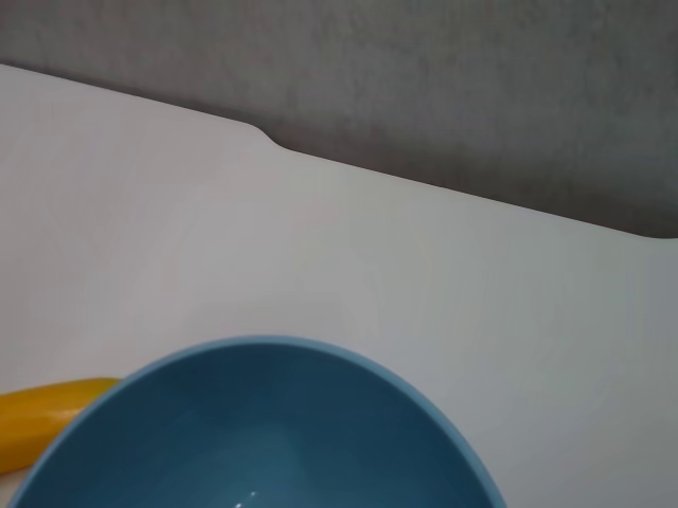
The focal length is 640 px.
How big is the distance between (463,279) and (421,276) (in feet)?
0.097

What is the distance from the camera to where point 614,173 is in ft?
1.655

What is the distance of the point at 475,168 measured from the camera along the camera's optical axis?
0.555m

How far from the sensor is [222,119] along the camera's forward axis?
0.622 meters

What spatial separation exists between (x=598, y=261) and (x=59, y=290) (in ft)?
1.242

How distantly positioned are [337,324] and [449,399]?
8.9cm

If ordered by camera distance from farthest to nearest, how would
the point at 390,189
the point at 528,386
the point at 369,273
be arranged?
the point at 390,189
the point at 369,273
the point at 528,386

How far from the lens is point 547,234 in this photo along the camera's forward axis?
489 millimetres

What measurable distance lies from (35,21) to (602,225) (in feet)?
1.908

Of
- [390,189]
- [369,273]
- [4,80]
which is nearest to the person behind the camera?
[369,273]

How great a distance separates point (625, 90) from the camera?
1.508ft

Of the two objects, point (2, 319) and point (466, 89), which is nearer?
point (2, 319)

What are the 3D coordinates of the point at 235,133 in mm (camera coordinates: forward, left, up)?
(602, 103, 114)

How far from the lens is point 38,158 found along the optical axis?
1.871 feet

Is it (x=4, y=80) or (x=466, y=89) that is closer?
(x=466, y=89)

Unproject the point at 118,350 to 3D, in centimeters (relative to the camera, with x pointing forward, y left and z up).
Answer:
(40.3, 14.2, -6.0)

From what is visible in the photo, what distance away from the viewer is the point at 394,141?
1.872ft

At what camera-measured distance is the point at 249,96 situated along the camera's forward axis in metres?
0.607

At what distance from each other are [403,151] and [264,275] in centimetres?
19.4

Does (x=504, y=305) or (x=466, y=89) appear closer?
(x=504, y=305)

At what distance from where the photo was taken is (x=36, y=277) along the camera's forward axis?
45.4cm

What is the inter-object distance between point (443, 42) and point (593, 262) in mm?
199

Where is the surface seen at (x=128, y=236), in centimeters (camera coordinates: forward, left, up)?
(48.8, 16.5, 1.4)
